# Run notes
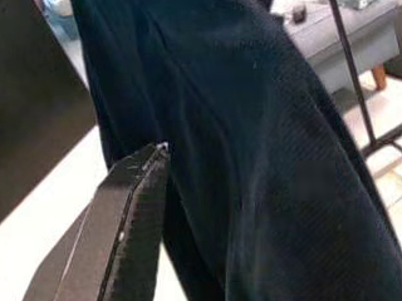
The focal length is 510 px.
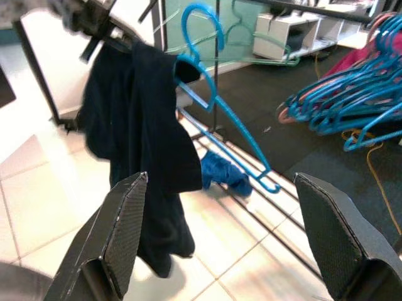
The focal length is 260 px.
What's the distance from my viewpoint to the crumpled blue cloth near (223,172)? Approx. 1119 mm.
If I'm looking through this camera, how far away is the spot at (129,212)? Approx. 86 mm.
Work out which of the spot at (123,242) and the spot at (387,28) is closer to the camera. The spot at (123,242).
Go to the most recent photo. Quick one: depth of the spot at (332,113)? Approx. 453 mm.
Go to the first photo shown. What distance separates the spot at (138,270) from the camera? Approx. 86 mm.
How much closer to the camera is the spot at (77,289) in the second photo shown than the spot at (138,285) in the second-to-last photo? 24 mm.
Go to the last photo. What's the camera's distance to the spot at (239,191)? Approx. 1134 mm.
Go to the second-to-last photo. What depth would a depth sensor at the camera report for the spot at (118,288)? Approx. 77 mm.
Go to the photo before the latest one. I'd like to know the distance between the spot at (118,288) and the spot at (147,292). Approx. 15 mm.
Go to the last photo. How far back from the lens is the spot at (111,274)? Approx. 71 mm.
